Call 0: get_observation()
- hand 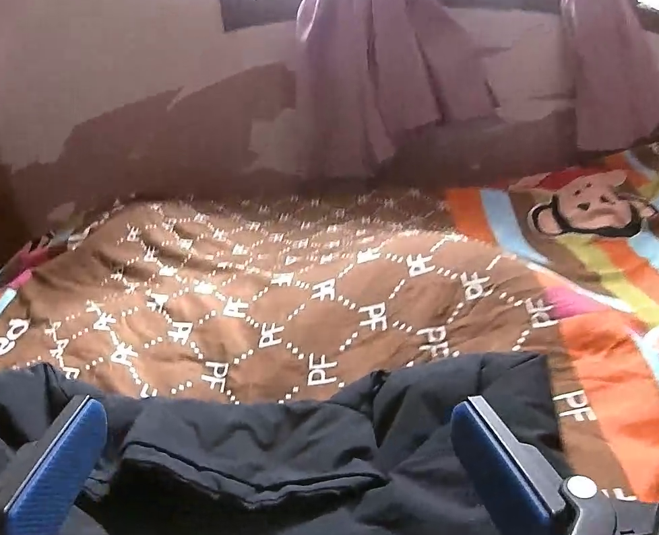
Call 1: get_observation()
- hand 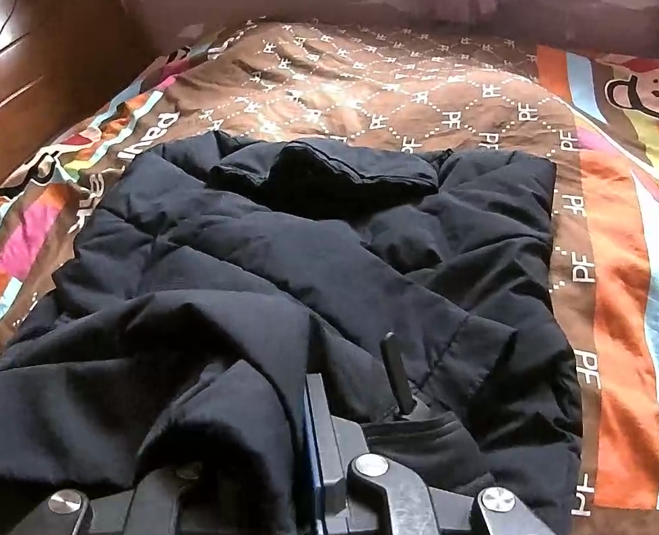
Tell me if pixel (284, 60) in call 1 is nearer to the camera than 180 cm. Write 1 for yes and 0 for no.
1
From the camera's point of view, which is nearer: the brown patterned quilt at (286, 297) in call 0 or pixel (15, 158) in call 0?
The brown patterned quilt at (286, 297) in call 0 sits closer.
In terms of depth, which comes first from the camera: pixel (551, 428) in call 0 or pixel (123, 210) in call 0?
Pixel (551, 428) in call 0 sits closer.
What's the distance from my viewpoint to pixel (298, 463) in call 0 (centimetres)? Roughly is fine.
Around 23 cm.
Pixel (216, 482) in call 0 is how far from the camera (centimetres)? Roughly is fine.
The depth is 21 cm.
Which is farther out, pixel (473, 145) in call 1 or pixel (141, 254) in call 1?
It's pixel (473, 145) in call 1.
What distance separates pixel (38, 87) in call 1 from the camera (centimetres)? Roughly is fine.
87 cm.
